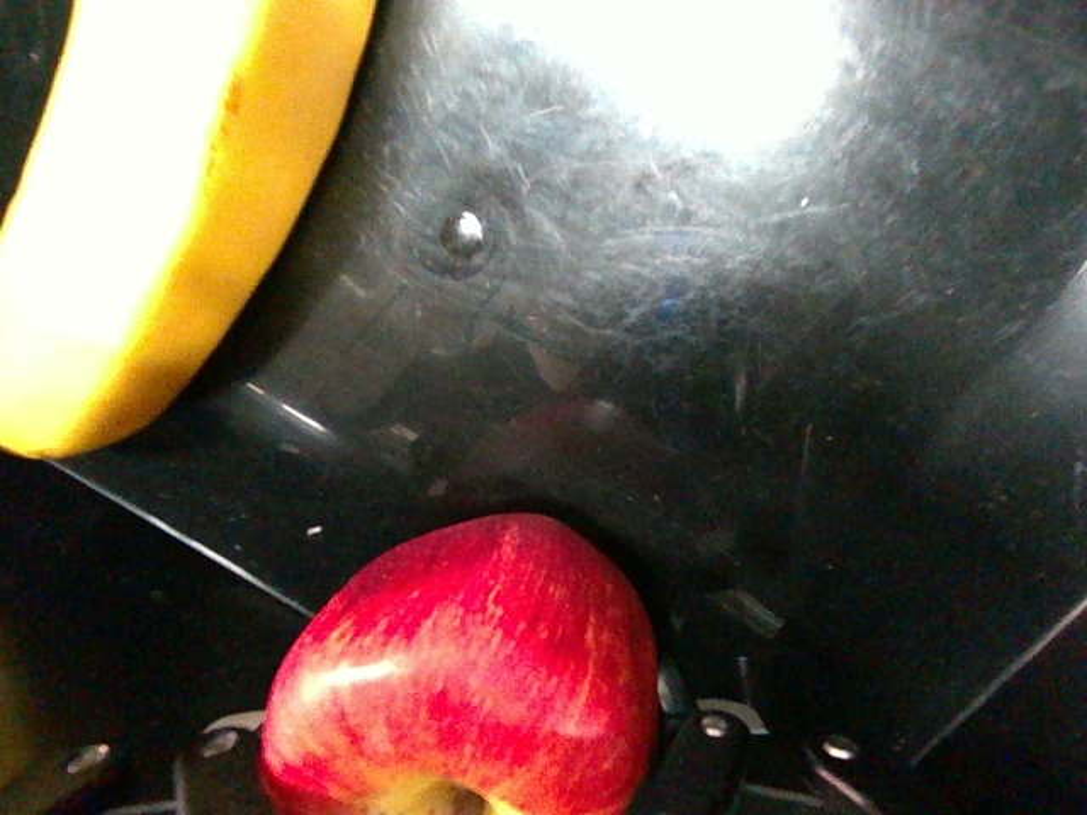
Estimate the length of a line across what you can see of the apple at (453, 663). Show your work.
Actual size ≈ 6.0 cm
Edges: (282, 663), (656, 663)
Apparent size = 656 − 282 = 374 px
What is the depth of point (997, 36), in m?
0.110
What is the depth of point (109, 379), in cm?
12.8
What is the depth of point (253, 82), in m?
0.105
